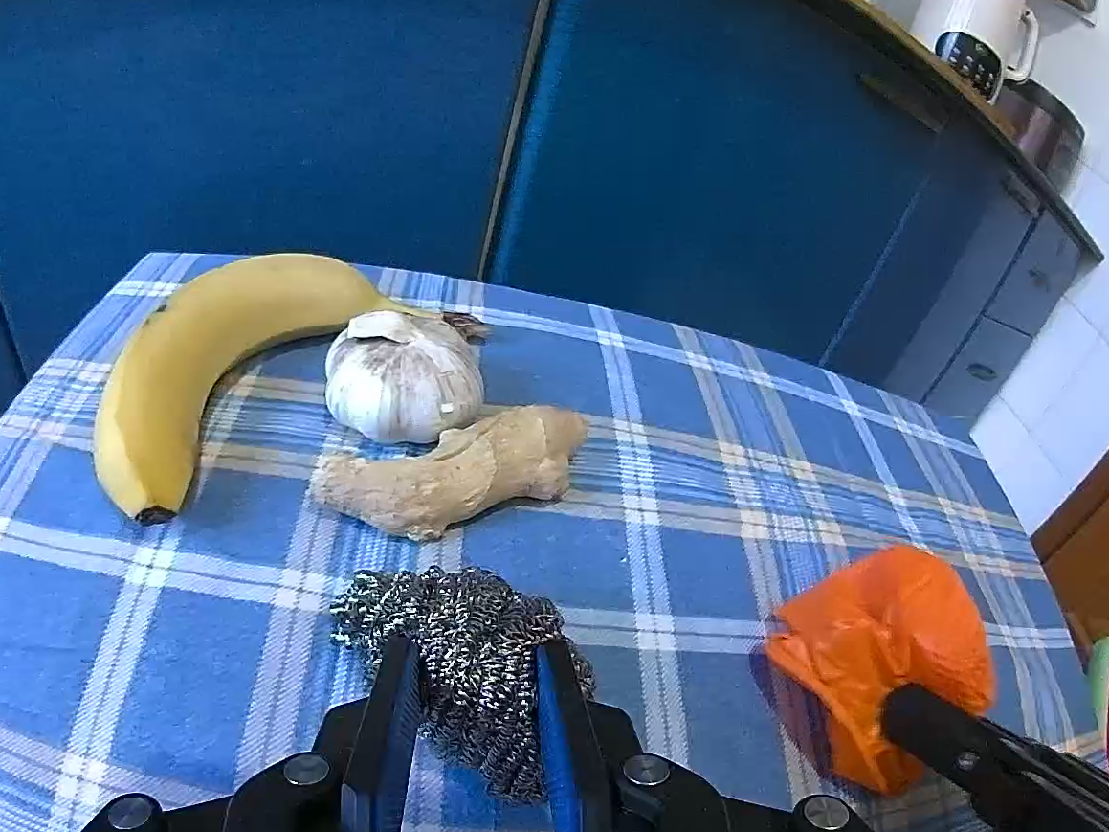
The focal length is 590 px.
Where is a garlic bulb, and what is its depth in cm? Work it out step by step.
Position in the image: (401, 377)
Opposite edges: (324, 379), (482, 379)
Apparent size = 482 - 324 = 158 px
Actual size: about 5.2 cm
Distance from the camera = focal length * actual size / apparent size = 590 * 5.2 / 158 = 19.4 cm
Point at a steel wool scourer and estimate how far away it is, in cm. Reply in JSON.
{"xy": [468, 626], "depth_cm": 11.7}
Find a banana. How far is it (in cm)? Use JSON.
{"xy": [190, 368], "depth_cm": 17.7}
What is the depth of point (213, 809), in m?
0.07
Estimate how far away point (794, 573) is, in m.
0.20
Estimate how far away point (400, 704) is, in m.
0.10
